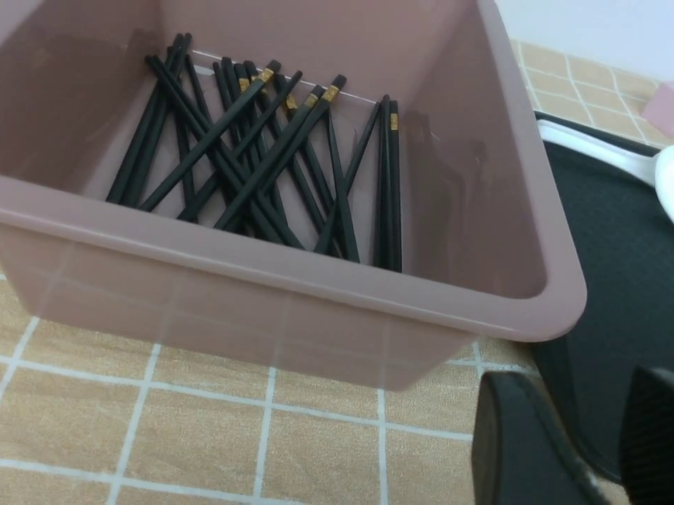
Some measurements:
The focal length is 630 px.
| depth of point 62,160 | 27.4 centimetres |
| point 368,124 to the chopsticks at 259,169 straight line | 11.0 centimetres |
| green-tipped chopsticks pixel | green-tipped chopsticks not visible |
